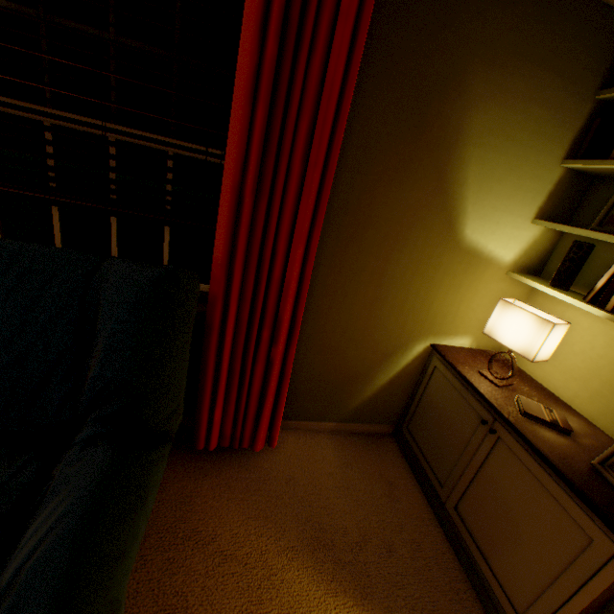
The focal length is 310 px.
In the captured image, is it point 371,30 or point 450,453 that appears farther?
point 450,453

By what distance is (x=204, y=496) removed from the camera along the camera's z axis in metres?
1.54

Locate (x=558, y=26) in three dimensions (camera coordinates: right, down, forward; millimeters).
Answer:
(1085, -1210, 1323)

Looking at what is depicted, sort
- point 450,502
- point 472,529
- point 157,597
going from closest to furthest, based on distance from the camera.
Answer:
point 157,597 < point 472,529 < point 450,502

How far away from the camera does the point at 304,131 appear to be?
116 centimetres

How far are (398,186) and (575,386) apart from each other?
1.39 m

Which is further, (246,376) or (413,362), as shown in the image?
(413,362)

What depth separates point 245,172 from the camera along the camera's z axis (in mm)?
1188

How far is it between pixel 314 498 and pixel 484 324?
4.80 ft

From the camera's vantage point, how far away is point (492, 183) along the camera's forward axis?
61.9 inches

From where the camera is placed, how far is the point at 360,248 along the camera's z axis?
1604 millimetres

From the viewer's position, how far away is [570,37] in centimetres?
135

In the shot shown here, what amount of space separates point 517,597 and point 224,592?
3.92 feet

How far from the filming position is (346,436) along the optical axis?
2131 millimetres

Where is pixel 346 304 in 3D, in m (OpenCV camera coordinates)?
(0.22, -0.01, 1.73)

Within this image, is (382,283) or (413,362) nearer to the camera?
(382,283)

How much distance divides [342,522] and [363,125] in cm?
193

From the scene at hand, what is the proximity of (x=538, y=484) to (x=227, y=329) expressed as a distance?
1446 millimetres

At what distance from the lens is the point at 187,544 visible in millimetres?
1343

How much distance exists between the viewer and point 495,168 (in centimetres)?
154

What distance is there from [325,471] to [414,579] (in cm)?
63

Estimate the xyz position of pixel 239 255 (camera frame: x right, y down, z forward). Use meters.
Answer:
(-0.28, -0.22, 1.29)

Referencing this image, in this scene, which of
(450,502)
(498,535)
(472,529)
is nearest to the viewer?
(498,535)
